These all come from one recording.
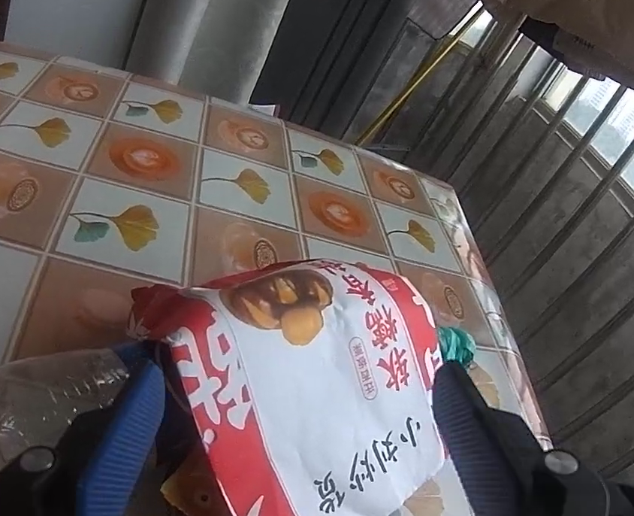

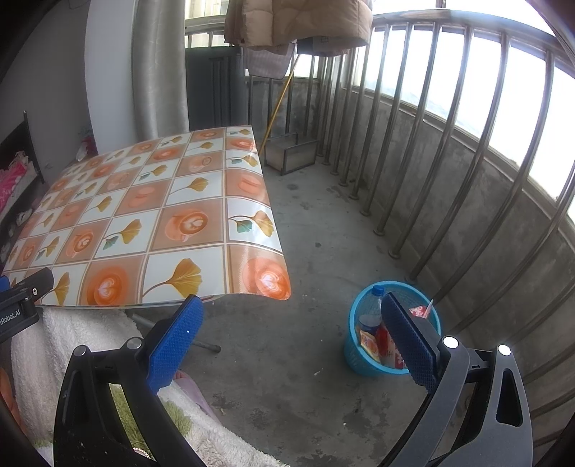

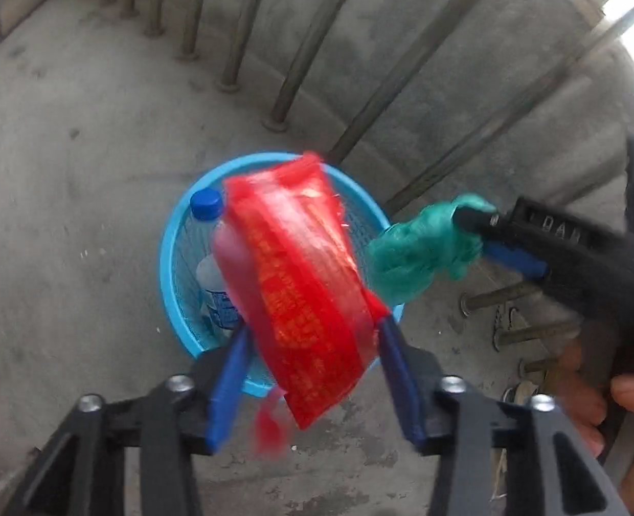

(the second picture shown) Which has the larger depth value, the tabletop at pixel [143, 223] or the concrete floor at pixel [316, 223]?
The concrete floor
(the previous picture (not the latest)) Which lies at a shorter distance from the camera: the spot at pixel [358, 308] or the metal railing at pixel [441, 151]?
The spot at pixel [358, 308]
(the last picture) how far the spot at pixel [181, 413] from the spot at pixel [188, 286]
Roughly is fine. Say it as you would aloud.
Nine inches
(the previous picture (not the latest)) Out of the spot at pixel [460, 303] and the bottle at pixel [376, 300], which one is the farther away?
The spot at pixel [460, 303]
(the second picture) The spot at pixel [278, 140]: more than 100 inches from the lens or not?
No
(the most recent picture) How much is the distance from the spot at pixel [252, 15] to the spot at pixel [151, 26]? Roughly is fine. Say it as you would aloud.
Thirteen inches
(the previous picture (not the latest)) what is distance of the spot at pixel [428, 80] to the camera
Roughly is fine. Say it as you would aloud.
Twenty inches
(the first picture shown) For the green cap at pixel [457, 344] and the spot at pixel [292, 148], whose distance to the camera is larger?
The spot at pixel [292, 148]
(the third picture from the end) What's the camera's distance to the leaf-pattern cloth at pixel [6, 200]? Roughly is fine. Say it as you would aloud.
Eleven inches
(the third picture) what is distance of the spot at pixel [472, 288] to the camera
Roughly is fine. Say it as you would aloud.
Twenty-seven inches
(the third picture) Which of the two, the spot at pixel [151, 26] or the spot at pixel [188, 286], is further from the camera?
The spot at pixel [151, 26]
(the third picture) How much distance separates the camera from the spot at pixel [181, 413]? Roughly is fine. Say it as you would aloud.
Three inches
